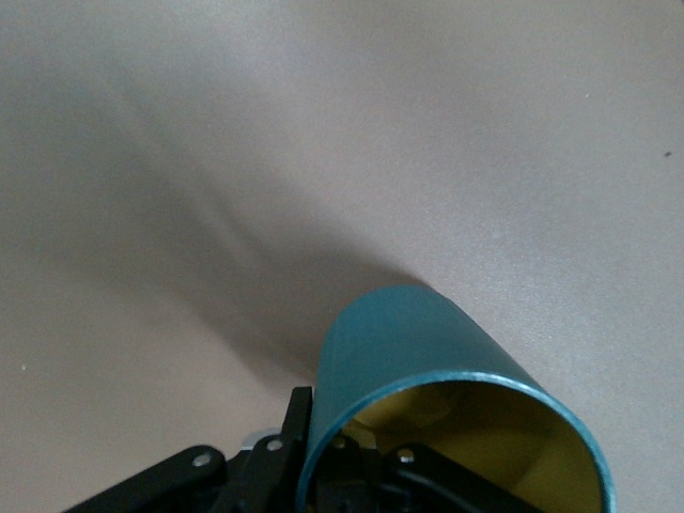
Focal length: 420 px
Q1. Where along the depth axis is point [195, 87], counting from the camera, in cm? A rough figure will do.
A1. around 19 cm

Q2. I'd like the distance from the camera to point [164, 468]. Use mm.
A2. around 105 mm

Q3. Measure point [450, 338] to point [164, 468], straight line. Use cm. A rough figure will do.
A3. around 9 cm

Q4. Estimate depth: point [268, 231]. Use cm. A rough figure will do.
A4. around 20 cm

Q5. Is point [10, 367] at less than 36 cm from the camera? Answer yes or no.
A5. yes

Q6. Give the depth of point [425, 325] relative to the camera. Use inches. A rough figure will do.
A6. around 5 in

